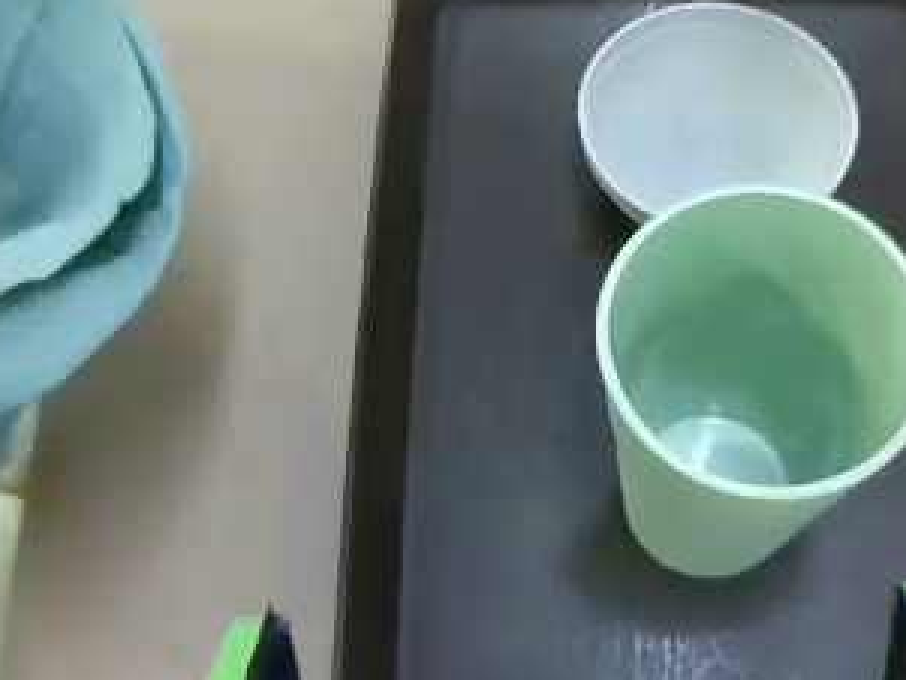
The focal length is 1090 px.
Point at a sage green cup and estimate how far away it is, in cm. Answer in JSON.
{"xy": [763, 377], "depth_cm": 38.0}
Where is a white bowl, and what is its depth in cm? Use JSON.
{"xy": [720, 100], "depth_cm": 48.1}
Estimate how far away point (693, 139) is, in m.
0.485
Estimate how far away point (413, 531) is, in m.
0.416
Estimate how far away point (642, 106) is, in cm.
47.7
